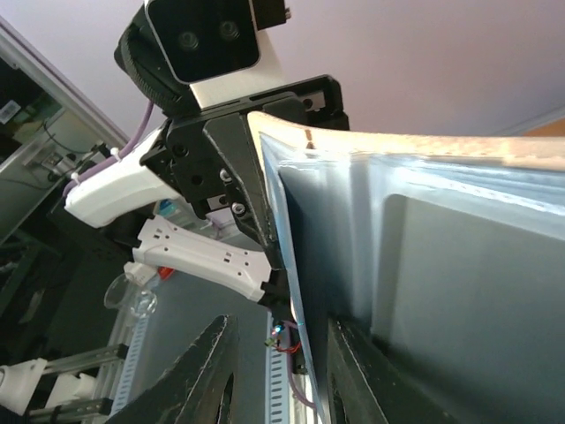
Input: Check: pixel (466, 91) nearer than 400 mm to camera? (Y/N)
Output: N
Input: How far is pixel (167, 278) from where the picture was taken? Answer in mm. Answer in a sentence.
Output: The camera is separated from pixel (167, 278) by 891 mm.
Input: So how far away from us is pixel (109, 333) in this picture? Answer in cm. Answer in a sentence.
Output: Pixel (109, 333) lies at roughly 86.4 cm from the camera.
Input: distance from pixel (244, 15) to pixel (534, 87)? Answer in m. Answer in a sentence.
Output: Between pixel (244, 15) and pixel (534, 87), the distance is 0.701 m.
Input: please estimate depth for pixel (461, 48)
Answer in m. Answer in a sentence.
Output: Pixel (461, 48) sits 0.586 m from the camera.
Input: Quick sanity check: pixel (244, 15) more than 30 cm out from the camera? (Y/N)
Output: N
